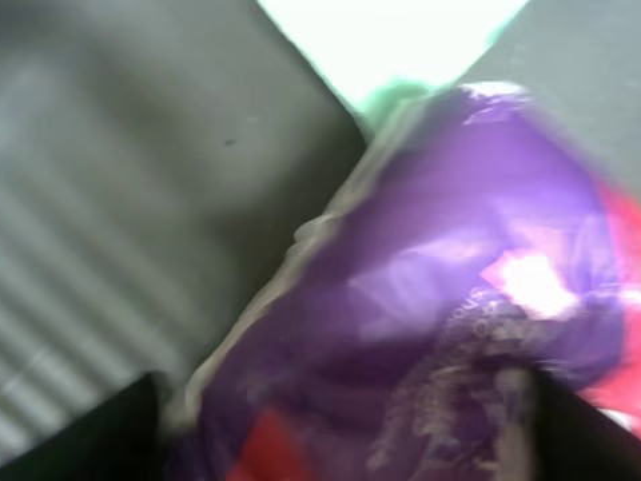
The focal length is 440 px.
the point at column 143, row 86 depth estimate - 11.6 centimeters
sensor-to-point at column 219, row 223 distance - 12.3 centimeters
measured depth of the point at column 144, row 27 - 11.3 centimeters
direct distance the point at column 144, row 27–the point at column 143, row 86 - 1.5 centimeters
